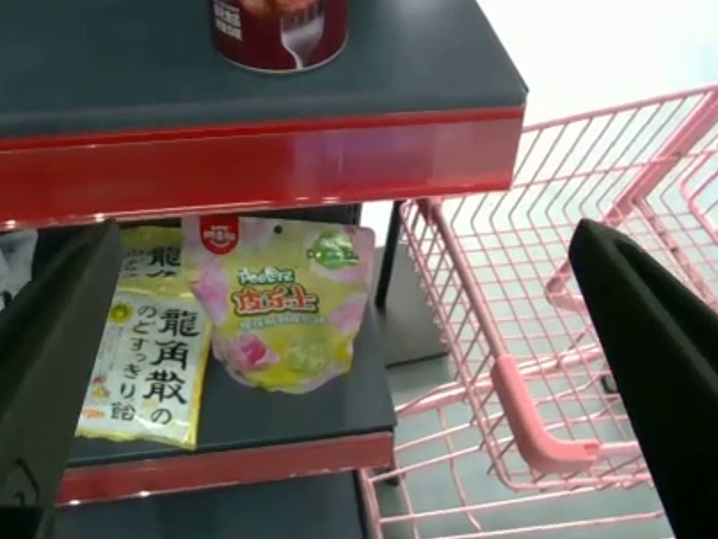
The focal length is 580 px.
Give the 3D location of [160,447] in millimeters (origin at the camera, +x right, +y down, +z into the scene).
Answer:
(-206, 185, 588)

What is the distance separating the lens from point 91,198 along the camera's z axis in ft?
0.835

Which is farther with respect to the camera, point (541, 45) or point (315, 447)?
point (541, 45)

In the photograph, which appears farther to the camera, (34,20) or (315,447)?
(315,447)

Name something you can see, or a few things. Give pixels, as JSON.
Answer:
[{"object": "pink wire cart", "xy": [551, 442]}]

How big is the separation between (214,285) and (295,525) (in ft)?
1.824

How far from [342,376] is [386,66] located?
17.82 inches

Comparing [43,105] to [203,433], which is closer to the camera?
[43,105]

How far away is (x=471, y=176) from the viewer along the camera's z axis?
0.315 meters

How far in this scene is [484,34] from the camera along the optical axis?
324mm

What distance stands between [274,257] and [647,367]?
447 mm

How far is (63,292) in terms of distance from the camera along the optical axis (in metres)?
0.090

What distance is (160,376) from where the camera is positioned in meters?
0.626

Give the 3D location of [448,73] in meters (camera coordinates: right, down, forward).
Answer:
(0.044, -0.099, 0.297)

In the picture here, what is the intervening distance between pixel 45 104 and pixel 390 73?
0.163 metres

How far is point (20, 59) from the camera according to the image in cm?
26.3

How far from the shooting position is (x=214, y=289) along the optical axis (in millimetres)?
531

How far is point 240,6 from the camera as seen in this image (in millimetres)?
248
